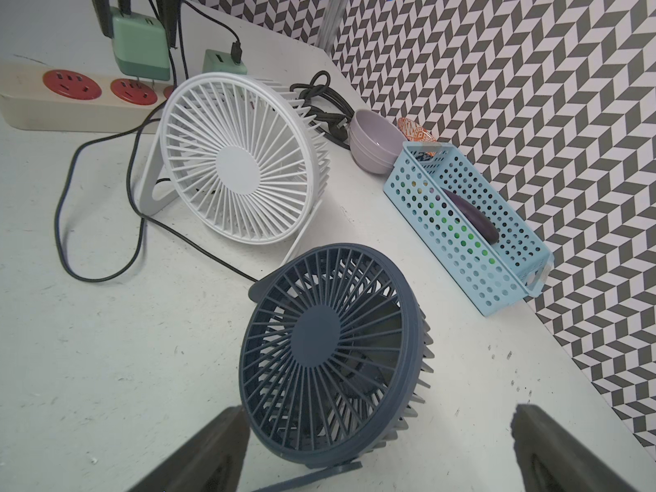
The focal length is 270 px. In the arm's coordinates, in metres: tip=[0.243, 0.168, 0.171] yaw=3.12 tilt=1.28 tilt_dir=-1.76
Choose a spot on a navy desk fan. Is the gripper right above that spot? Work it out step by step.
Navy desk fan: at (330, 361)
Where the gripper would land: (305, 451)
Error right in the picture: about 0.003 m
Error up in the picture: about 0.037 m
Picture right, in the arm's axes = (cos(yaw), sin(yaw)) = (cos(3.12), sin(3.12)) = (-1.000, 0.022)
Picture up, in the arm's axes = (-sin(yaw), cos(yaw)) = (-0.022, -1.000)
Move = error right * picture right + error up * picture up = 0.003 * (-1.000, 0.022) + 0.037 * (-0.022, -1.000) = (-0.004, -0.037) m
New position = tip + move = (0.243, 0.168) + (-0.004, -0.037) = (0.239, 0.131) m
Distance to move = sqrt((-0.004)^2 + (-0.037)^2) = 0.037 m
Lined up (within 0.02 m)? 0.037 >= 0.02, so no
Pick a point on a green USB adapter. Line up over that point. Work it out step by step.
Green USB adapter: at (138, 46)
Where the gripper would land: (305, 451)
Error right in the picture: about -0.215 m
Error up in the picture: about 0.285 m
Picture right, in the arm's axes = (cos(yaw), sin(yaw)) = (cos(3.12), sin(3.12)) = (-1.000, 0.022)
Picture up, in the arm's axes = (-sin(yaw), cos(yaw)) = (-0.022, -1.000)
Move = error right * picture right + error up * picture up = -0.215 * (-1.000, 0.022) + 0.285 * (-0.022, -1.000) = (0.209, -0.290) m
New position = tip + move = (0.243, 0.168) + (0.209, -0.290) = (0.452, -0.122) m
Distance to move = sqrt(0.209^2 + (-0.290)^2) = 0.357 m
Already lined up (within 0.02 m)? 0.357 >= 0.02, so no
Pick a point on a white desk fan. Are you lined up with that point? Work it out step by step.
White desk fan: at (240, 158)
Where the gripper would land: (305, 451)
Error right in the picture: about -0.088 m
Error up in the picture: about 0.178 m
Picture right, in the arm's axes = (cos(yaw), sin(yaw)) = (cos(3.12), sin(3.12)) = (-1.000, 0.022)
Picture up, in the arm's axes = (-sin(yaw), cos(yaw)) = (-0.022, -1.000)
Move = error right * picture right + error up * picture up = -0.088 * (-1.000, 0.022) + 0.178 * (-0.022, -1.000) = (0.084, -0.180) m
New position = tip + move = (0.243, 0.168) + (0.084, -0.180) = (0.327, -0.012) m
Distance to move = sqrt(0.084^2 + (-0.180)^2) = 0.199 m
Lined up (within 0.02 m)? 0.199 >= 0.02, so no
